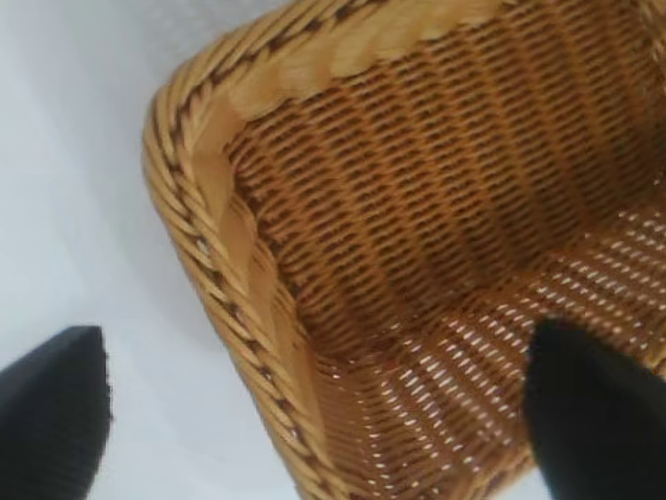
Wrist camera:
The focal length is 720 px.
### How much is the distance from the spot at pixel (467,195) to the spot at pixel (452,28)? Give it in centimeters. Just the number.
7.5

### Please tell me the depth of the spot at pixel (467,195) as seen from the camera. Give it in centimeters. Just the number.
33.3

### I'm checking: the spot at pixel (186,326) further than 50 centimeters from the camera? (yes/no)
No.

